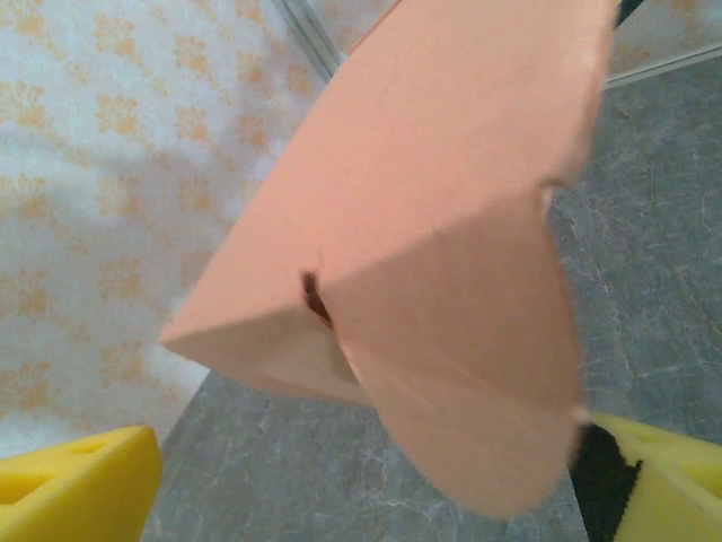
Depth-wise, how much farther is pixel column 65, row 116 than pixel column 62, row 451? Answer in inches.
Roughly 15.5 inches.
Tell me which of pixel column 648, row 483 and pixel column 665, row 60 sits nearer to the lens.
Pixel column 648, row 483.
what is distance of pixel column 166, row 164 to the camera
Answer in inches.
Roughly 21.8 inches.
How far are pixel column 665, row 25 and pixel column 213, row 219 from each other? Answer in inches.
Roughly 23.8 inches.
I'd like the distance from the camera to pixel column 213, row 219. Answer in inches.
Roughly 23.5 inches.
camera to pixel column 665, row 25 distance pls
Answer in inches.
Roughly 20.5 inches.
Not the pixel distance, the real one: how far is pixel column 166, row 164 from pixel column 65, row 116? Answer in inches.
Roughly 4.5 inches.
